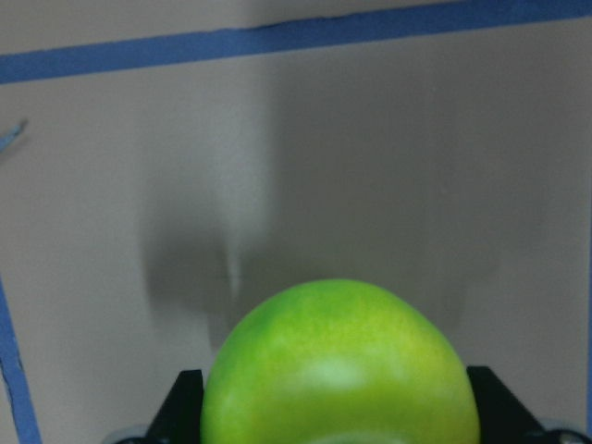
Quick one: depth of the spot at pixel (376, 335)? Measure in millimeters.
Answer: 133 millimeters
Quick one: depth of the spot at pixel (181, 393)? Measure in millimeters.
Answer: 130 millimeters
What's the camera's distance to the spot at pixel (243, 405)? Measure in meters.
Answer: 0.128 meters
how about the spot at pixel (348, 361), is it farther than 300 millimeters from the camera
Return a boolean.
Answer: false
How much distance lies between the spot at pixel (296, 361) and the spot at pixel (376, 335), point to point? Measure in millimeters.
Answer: 26 millimeters
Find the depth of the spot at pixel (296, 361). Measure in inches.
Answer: 5.0 inches
